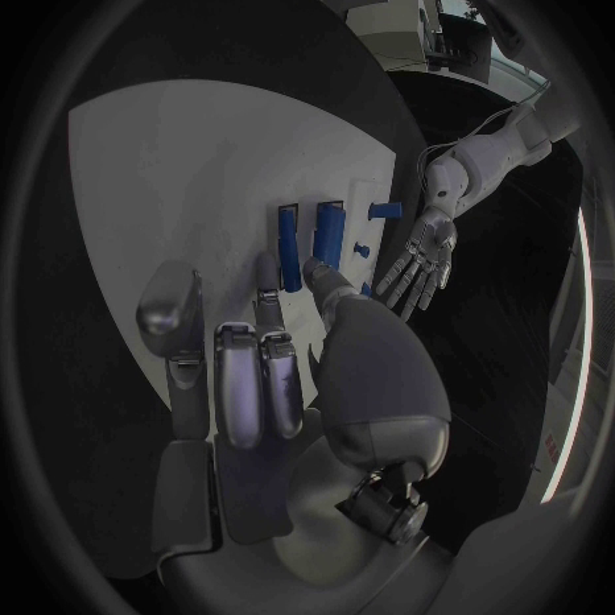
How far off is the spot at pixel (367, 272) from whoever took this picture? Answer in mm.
Roughly 347 millimeters
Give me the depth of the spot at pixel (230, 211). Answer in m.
Roughly 0.110 meters
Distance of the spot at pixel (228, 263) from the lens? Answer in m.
Roughly 0.125 meters
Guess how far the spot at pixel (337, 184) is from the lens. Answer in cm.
Roughly 18.1 centimeters
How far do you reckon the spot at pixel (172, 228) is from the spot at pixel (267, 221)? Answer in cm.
Roughly 7.4 centimeters
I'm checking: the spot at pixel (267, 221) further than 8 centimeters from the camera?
Yes
